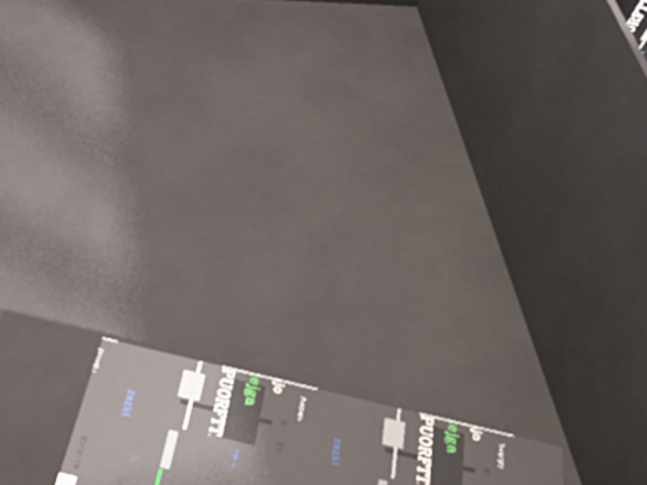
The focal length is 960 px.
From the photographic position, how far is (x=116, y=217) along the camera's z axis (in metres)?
0.551

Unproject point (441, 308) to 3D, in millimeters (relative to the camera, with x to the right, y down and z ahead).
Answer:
(69, 39, 565)

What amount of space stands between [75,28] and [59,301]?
8.63 inches

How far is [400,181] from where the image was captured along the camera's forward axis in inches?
24.39

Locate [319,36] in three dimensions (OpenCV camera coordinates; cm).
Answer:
(-0.3, -14.7, 68.7)

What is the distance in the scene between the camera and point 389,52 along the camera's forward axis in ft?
2.274

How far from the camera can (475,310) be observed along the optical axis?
0.570m

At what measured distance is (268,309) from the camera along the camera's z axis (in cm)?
53.7

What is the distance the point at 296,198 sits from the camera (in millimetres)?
591

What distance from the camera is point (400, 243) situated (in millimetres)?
588

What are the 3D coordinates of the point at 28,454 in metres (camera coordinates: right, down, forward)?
(-0.143, 0.103, 0.454)

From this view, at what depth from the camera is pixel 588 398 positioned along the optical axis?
1.671ft

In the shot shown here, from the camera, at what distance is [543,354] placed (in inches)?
21.79
